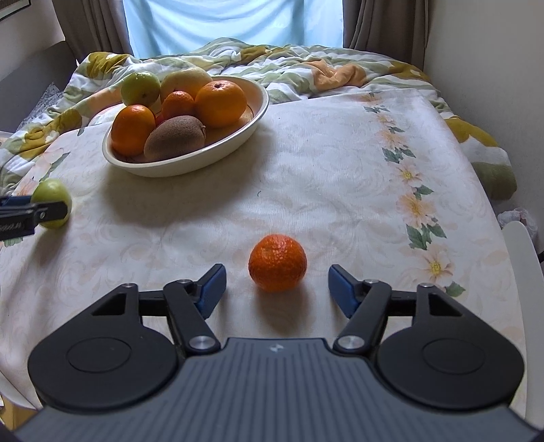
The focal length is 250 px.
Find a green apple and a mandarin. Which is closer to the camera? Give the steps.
Green apple: at (140, 88), depth ≈ 24.8 cm
Mandarin: at (278, 263), depth ≈ 14.0 cm
Depths: 14.0 < 24.8
Closer to the camera: mandarin
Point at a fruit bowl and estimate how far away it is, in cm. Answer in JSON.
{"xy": [216, 151], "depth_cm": 20.7}
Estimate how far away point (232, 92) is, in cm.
24.0
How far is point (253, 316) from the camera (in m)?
0.15
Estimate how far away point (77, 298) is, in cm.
15.0
